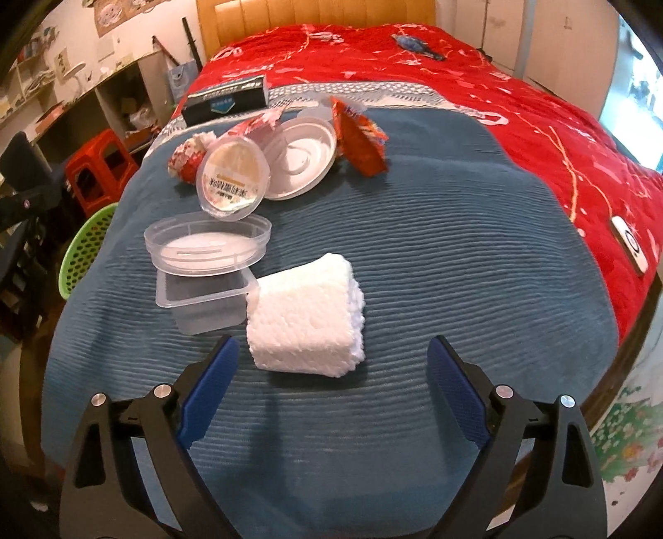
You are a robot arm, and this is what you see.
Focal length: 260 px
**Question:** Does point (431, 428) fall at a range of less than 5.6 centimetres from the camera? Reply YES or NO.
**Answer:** NO

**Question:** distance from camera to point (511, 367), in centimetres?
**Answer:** 11.6 centimetres

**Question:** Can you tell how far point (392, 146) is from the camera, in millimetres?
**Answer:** 282 millimetres

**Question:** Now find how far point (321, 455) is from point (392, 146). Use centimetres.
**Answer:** 31.3 centimetres

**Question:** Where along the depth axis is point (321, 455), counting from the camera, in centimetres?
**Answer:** 11.3 centimetres

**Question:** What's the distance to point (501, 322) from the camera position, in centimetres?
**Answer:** 13.2 centimetres

